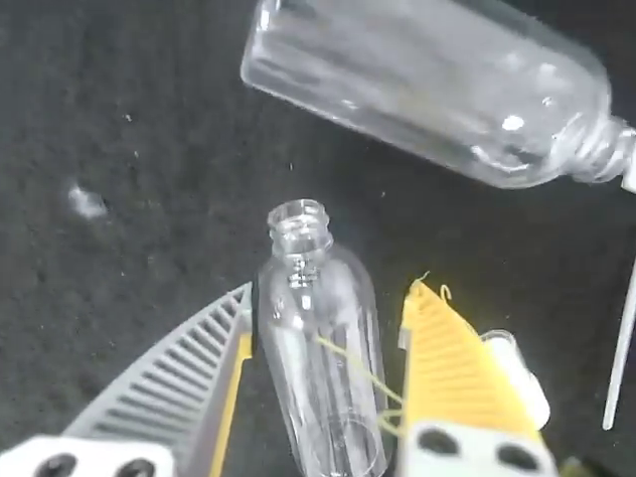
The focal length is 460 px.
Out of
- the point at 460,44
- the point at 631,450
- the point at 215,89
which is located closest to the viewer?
the point at 460,44

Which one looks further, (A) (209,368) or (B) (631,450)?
(B) (631,450)

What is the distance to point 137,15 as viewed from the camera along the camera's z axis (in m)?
0.129

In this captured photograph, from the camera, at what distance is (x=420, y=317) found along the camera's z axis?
11.8cm

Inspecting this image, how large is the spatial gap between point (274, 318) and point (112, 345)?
86mm

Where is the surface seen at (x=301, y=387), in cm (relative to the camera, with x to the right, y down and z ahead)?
(-0.5, 4.6, 14.2)

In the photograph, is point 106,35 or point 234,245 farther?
point 234,245

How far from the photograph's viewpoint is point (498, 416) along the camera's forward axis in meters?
0.085

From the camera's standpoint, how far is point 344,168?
0.157m

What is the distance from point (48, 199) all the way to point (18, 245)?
0.023m

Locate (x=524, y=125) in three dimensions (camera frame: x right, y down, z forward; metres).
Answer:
(0.055, -0.030, 0.124)

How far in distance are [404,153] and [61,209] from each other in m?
0.119

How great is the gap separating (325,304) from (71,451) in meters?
0.080

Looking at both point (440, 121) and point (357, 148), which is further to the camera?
point (357, 148)

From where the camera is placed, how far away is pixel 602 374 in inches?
8.26

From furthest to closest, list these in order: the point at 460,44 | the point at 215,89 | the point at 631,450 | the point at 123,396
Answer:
1. the point at 631,450
2. the point at 215,89
3. the point at 460,44
4. the point at 123,396

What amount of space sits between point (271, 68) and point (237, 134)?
0.039 m

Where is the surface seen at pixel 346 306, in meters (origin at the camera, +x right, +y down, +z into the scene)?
(0.009, 0.021, 0.140)

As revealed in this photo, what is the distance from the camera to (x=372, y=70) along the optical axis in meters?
0.112

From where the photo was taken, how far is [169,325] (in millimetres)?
182

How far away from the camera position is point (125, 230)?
16.1cm

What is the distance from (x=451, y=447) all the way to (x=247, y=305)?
0.061 m

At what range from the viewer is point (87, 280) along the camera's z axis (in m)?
0.169
